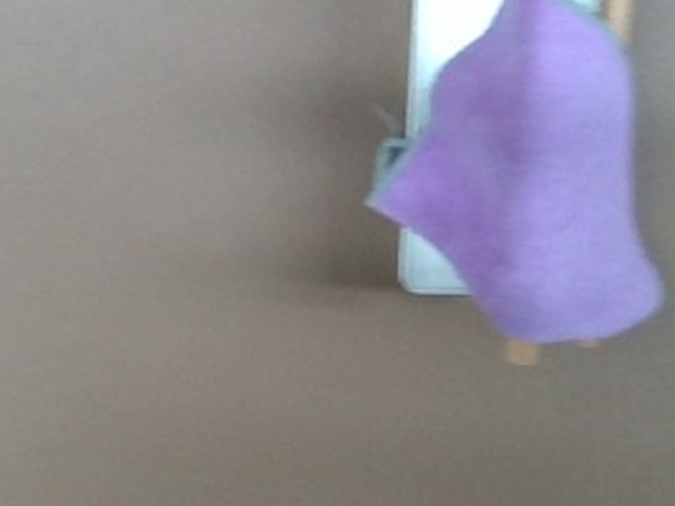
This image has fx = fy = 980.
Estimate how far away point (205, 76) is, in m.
0.570
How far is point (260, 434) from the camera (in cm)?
61.6
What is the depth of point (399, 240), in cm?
59.2
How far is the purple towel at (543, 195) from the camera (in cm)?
46.4
